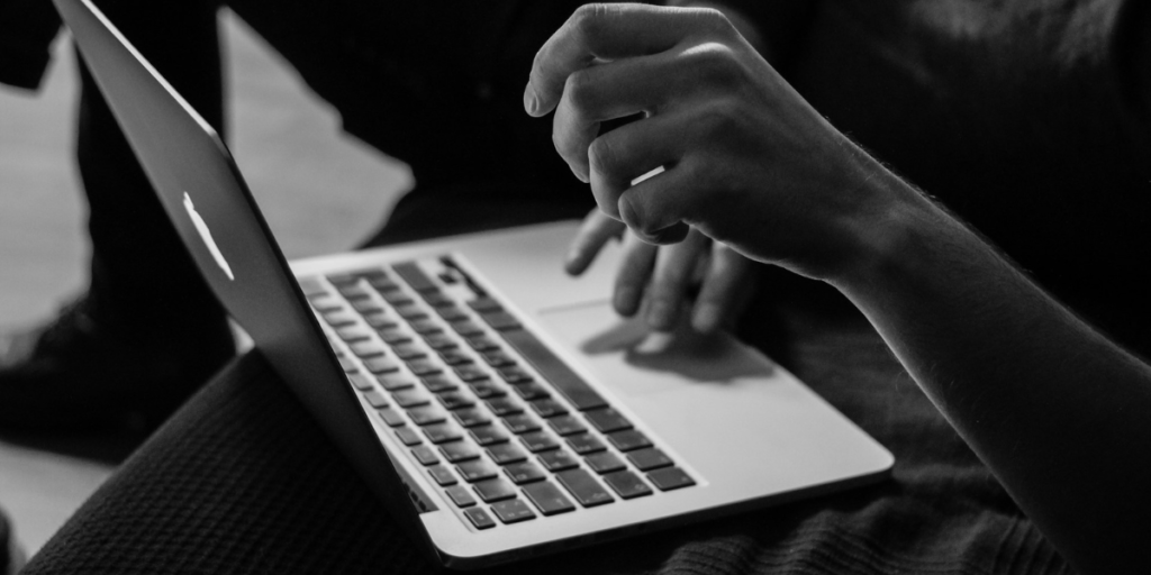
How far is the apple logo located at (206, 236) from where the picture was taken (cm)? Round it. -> 94 centimeters, roughly.
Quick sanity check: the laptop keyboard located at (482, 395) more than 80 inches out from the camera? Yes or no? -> No
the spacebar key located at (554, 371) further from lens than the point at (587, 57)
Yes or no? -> Yes
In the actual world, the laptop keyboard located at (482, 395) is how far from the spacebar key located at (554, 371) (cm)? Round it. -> roughly 5 centimeters
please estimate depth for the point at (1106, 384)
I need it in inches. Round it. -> About 32 inches from the camera.
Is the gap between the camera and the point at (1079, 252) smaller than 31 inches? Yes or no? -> No
